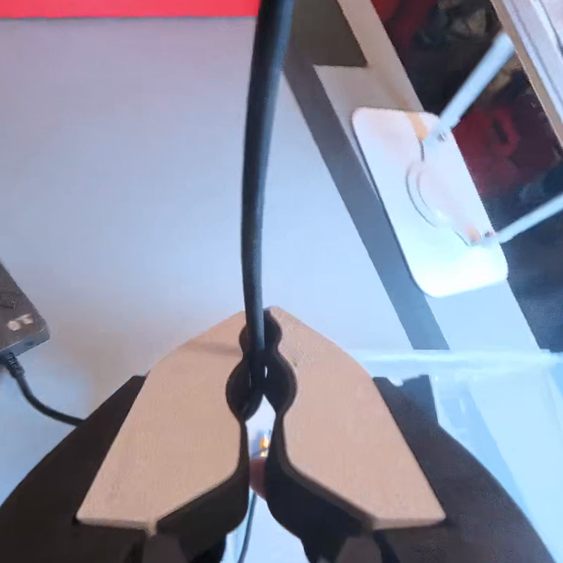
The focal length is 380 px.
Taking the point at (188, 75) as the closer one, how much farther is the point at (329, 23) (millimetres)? About 135 mm.
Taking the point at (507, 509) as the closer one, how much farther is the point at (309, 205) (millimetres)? About 316 mm.
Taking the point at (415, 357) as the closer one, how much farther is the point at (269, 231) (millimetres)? About 121 mm.
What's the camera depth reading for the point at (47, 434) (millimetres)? About 206 mm.
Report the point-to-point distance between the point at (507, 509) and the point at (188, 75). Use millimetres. About 397 mm.
